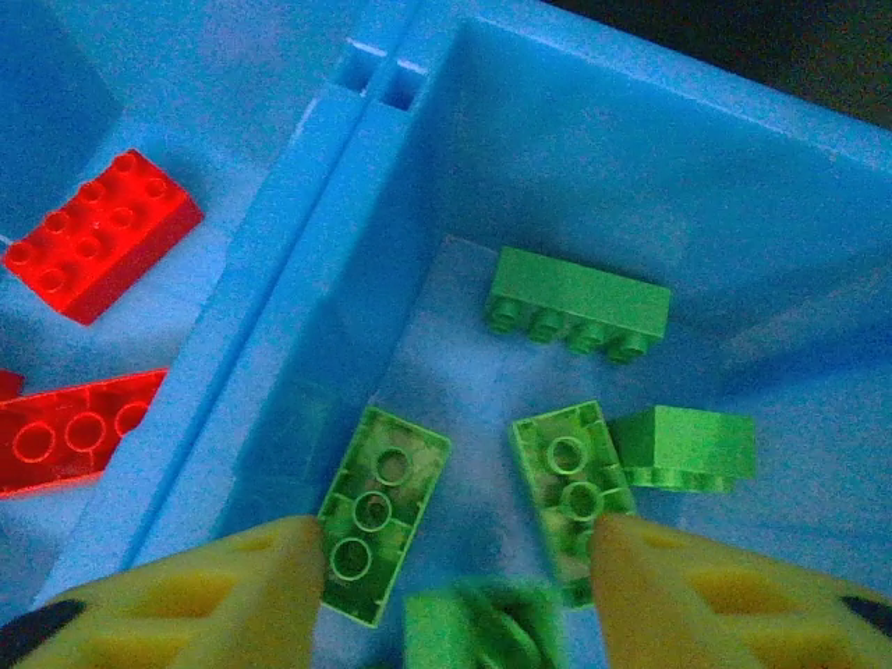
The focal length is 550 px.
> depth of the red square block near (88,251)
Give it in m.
That's 0.200 meters.
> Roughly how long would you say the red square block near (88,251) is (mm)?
62 millimeters.
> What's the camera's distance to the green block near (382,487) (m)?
Approximately 0.186 meters.
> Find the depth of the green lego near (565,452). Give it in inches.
Roughly 7.5 inches.
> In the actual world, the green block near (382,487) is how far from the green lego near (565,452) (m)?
approx 0.065 meters
